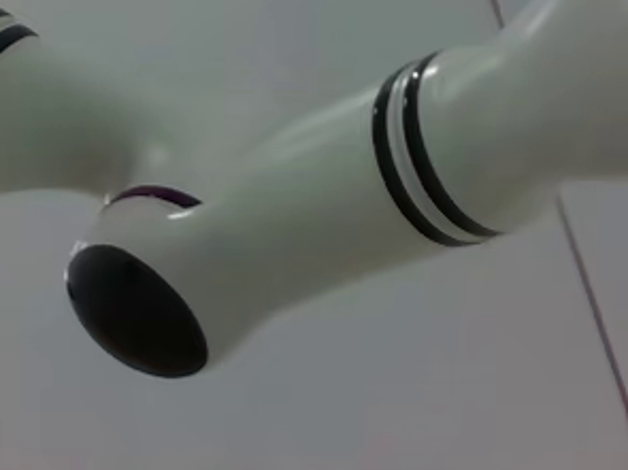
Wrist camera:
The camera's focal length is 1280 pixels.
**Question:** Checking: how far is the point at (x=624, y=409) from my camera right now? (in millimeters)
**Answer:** From where the picture was taken, the point at (x=624, y=409) is about 802 millimeters away.

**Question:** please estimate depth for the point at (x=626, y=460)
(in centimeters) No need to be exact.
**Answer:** Measured from the camera, the point at (x=626, y=460) is 80 centimeters away.

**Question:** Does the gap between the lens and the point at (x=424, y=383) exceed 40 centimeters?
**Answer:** Yes.

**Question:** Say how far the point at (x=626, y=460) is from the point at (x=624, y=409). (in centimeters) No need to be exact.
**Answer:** A straight line from the point at (x=626, y=460) to the point at (x=624, y=409) would be 3 centimeters long.

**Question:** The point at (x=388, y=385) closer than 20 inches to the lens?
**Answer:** No.

